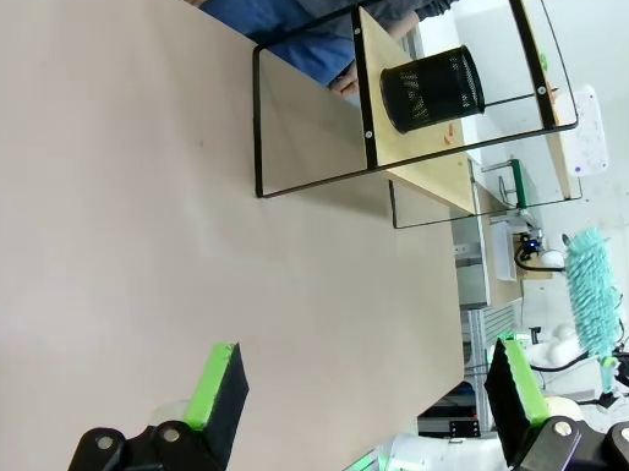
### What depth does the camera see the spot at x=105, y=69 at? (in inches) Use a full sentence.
From the lens, the spot at x=105, y=69 is about 14.3 inches away.

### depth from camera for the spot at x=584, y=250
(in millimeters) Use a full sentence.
From the lens, the spot at x=584, y=250 is about 700 millimeters away.

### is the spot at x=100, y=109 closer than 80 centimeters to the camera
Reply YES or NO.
YES

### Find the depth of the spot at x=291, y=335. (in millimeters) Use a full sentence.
The z-distance from the camera to the spot at x=291, y=335 is 544 millimeters.

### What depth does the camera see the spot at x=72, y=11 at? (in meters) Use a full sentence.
Looking through the camera, the spot at x=72, y=11 is about 0.332 meters away.

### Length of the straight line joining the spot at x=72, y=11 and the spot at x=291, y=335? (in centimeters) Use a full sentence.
A string stretched from the spot at x=72, y=11 to the spot at x=291, y=335 would measure 43.9 centimeters.

